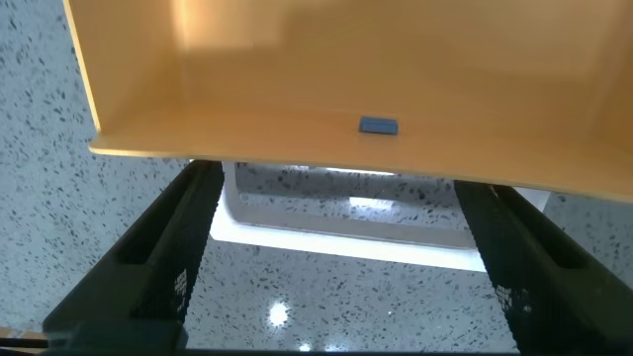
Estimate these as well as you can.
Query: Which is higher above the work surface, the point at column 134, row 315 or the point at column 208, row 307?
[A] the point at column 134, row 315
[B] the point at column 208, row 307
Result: [A] the point at column 134, row 315
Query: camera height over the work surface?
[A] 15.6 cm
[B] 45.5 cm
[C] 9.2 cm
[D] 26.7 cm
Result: [A] 15.6 cm
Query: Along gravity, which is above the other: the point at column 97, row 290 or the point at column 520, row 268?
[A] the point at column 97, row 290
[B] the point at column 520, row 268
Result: [A] the point at column 97, row 290
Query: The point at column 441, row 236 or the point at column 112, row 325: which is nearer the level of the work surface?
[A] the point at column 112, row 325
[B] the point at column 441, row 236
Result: [B] the point at column 441, row 236
